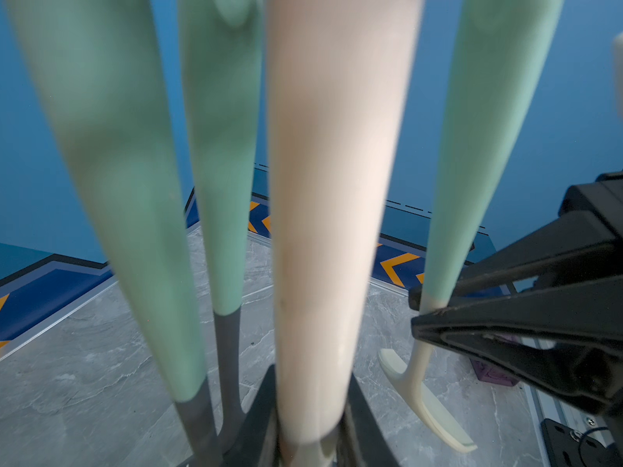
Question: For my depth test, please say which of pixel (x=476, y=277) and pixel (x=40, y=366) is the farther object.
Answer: I'd go with pixel (x=40, y=366).

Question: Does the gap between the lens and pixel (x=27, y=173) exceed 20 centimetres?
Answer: yep

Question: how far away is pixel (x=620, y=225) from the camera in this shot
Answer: The camera is 10 centimetres from pixel (x=620, y=225).

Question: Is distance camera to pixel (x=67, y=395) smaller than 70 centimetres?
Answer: yep

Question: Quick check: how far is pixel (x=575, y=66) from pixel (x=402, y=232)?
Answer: Close to 35 centimetres.

